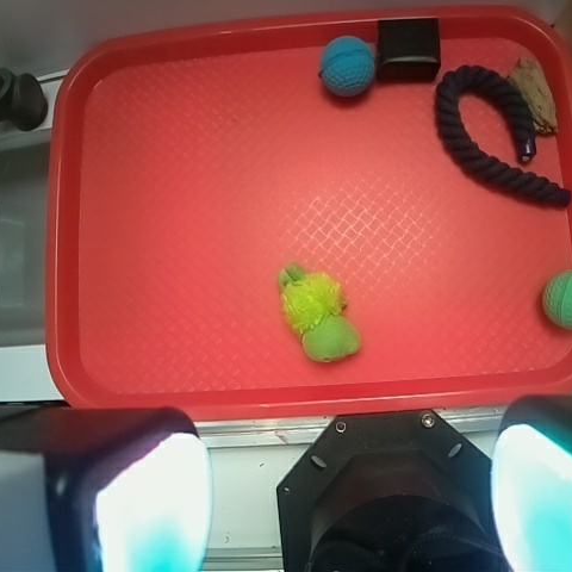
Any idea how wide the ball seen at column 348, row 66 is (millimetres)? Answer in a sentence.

A grasp on the ball seen at column 348, row 66 requires a jaw opening of about 41 millimetres.

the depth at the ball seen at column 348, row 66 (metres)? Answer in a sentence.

The ball seen at column 348, row 66 appears at a camera distance of 0.286 metres.

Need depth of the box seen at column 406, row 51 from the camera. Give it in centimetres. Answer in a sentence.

The range from the camera to the box seen at column 406, row 51 is 29.4 centimetres.

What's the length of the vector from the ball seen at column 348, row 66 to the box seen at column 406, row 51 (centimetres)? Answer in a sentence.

The box seen at column 406, row 51 lies at a distance from the ball seen at column 348, row 66 of about 4.9 centimetres.

